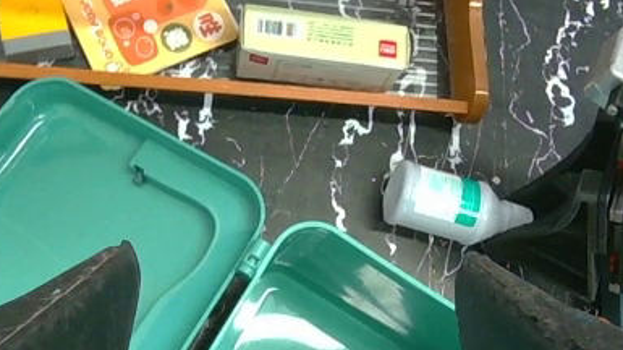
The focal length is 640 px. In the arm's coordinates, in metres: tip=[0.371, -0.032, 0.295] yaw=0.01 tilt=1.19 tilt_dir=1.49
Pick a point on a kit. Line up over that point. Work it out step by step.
Kit: pixel (442, 198)
Where the gripper would land: (216, 330)
Error right in the picture ≈ 0.151 m
Error up in the picture ≈ 0.094 m
Picture right, in the arm's axes = (cos(yaw), sin(yaw)) = (cos(0.01), sin(0.01)) = (1.000, 0.010)
Picture up, in the arm's axes = (-sin(yaw), cos(yaw)) = (-0.010, 1.000)
Move = error right · picture right + error up · picture up = 0.151 · (1.000, 0.010) + 0.094 · (-0.010, 1.000) = (0.150, 0.096) m
Goal = tip + move = (0.371, -0.032) + (0.150, 0.096) = (0.521, 0.064) m
Distance to move = √(0.150² + 0.096²) = 0.178 m
Already lined up (within 0.02 m)? 0.178 ≥ 0.02, so no
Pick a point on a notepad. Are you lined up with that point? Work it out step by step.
Notepad: pixel (148, 12)
Where the gripper would land: (216, 330)
Error right in the picture ≈ -0.051 m
Error up in the picture ≈ 0.225 m
Picture right, in the arm's axes = (cos(yaw), sin(yaw)) = (cos(0.01), sin(0.01)) = (1.000, 0.010)
Picture up, in the arm's axes = (-sin(yaw), cos(yaw)) = (-0.010, 1.000)
Move = error right · picture right + error up · picture up = -0.051 · (1.000, 0.010) + 0.225 · (-0.010, 1.000) = (-0.053, 0.224) m
Goal = tip + move = (0.371, -0.032) + (-0.053, 0.224) = (0.318, 0.192) m
Distance to move = √((-0.053)² + 0.224²) = 0.230 m
Lined up (within 0.02 m)? 0.230 ≥ 0.02, so no
